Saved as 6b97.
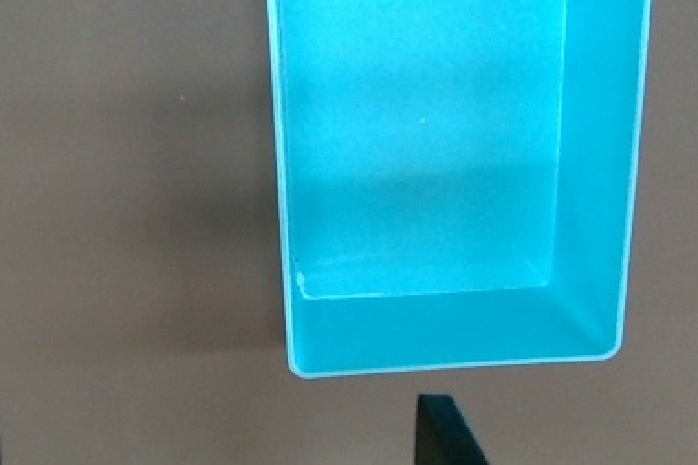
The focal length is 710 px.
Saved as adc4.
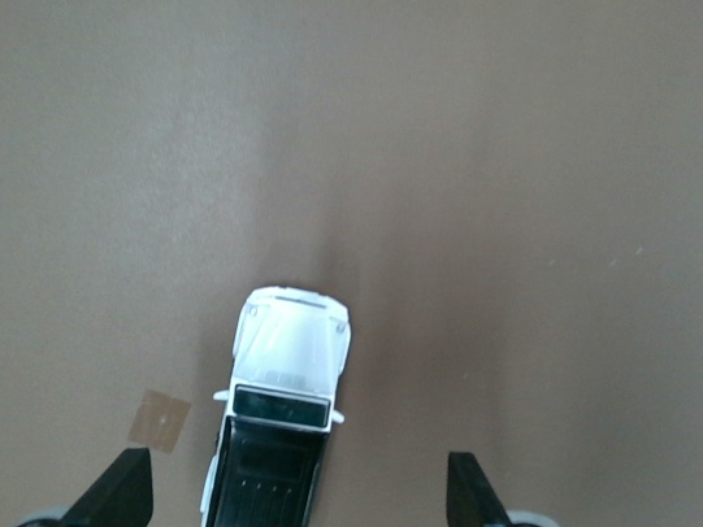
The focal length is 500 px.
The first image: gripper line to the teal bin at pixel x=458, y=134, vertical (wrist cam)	up 2.9 cm
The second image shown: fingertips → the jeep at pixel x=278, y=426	5.7 cm
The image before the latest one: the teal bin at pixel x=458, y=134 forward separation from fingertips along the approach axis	40.7 cm
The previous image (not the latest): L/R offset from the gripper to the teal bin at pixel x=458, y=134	right 17.3 cm
